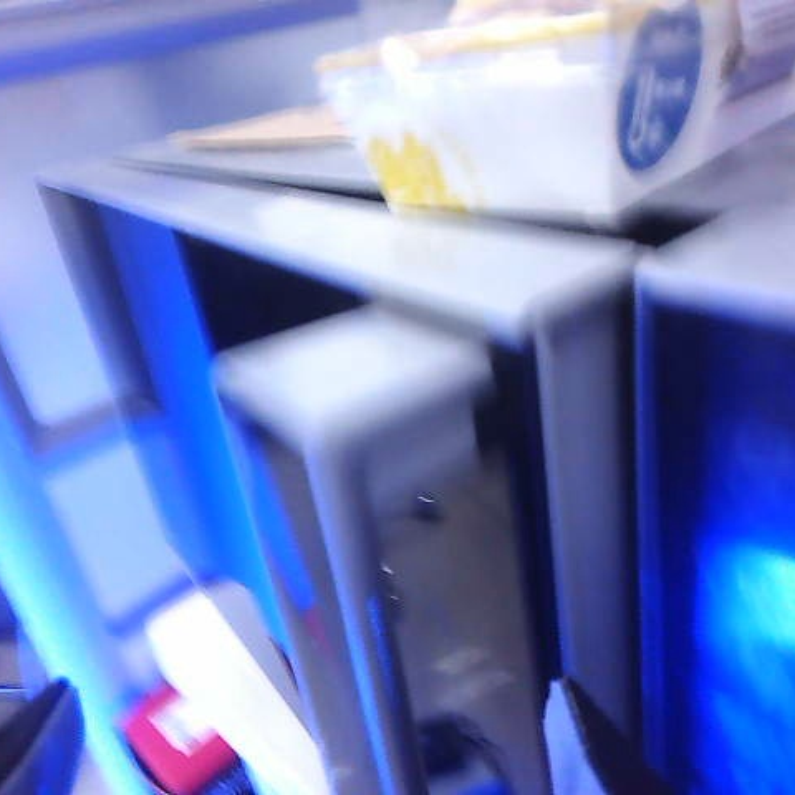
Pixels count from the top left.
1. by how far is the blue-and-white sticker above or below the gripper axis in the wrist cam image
Up: 6.1 cm.
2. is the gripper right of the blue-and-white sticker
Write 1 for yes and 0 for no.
0
